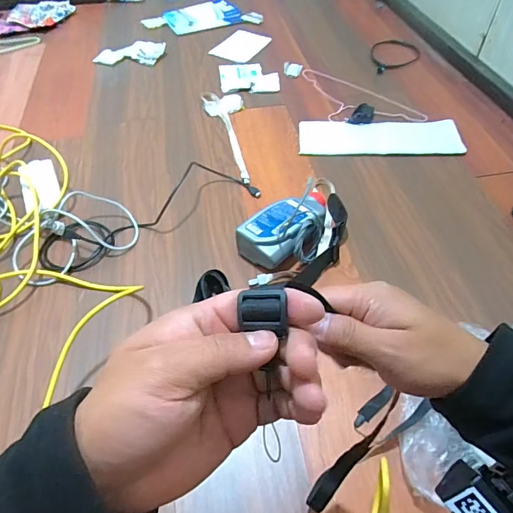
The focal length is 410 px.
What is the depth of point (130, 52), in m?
1.413
